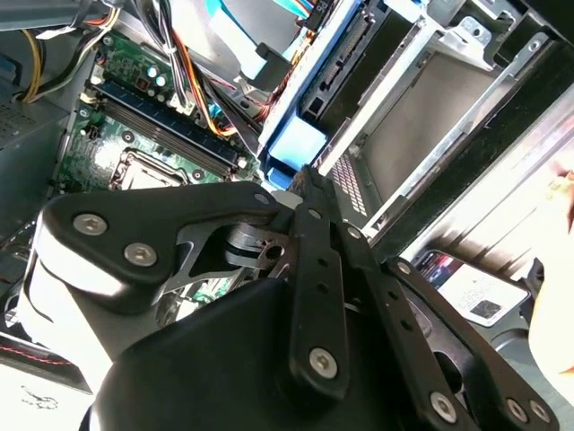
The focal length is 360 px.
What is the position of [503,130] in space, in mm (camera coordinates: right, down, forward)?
(105, -40, 169)

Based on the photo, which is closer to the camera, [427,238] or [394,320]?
[394,320]

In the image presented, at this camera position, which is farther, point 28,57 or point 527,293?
point 527,293

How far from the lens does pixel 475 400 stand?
3.43 inches

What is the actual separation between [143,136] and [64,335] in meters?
0.302

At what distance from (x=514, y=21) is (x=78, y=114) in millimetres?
345

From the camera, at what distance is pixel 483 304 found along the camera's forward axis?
45.3 cm

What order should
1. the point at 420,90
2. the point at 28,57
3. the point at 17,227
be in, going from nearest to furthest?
the point at 420,90 < the point at 28,57 < the point at 17,227

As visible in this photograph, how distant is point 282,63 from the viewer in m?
0.124

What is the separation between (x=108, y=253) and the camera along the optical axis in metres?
0.069

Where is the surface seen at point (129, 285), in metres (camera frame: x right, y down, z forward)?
(-0.030, 0.014, 0.067)

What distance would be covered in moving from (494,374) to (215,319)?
70 millimetres

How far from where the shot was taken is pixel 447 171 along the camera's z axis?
181mm

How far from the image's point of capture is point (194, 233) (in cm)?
9.4

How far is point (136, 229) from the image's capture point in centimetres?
7.8

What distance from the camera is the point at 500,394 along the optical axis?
0.082 metres

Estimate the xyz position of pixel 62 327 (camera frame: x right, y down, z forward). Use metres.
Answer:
(-0.045, 0.023, 0.071)

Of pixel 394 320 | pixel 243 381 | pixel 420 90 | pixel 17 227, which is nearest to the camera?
pixel 243 381

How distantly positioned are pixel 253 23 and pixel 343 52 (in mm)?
164

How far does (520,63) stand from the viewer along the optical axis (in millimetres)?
160

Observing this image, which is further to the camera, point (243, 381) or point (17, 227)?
point (17, 227)

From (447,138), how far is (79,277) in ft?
0.565

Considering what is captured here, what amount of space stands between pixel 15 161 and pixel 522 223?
1.656ft
